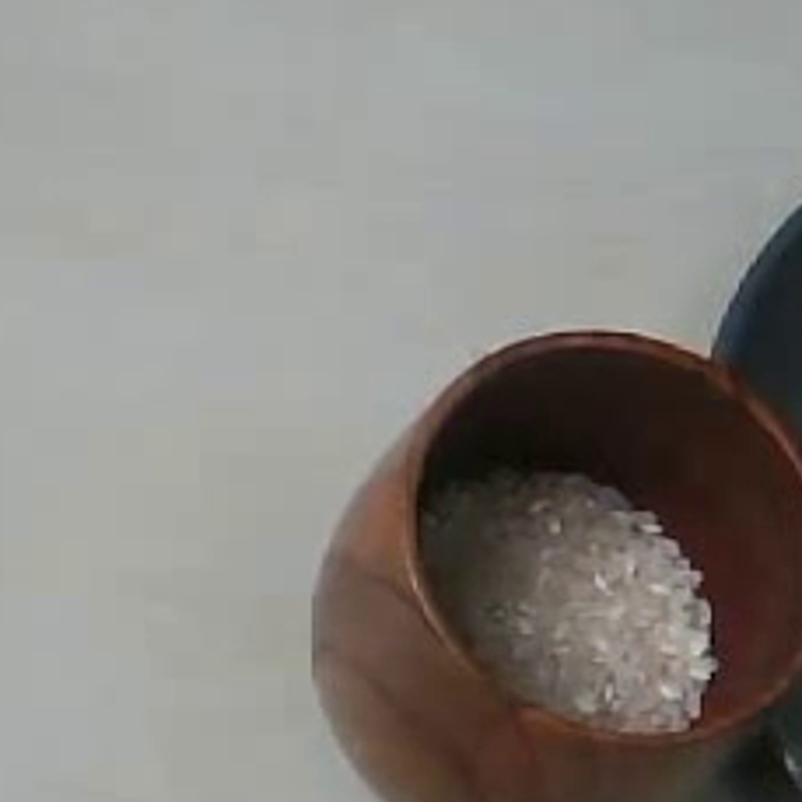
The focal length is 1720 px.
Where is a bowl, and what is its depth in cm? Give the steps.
Position in the image: (642, 415)
Edge pixels: (388, 801), (747, 390)
Span in pixels = sqrt((747 - 388)^2 + (801 - 390)^2) = 546 px
Real span ≈ 8.6 cm
Depth = focal length * real span / span in pixels = 1720 * 8.6 / 546 = 27.1 cm
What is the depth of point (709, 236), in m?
0.369
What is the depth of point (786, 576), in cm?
26.6
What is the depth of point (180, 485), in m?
0.331
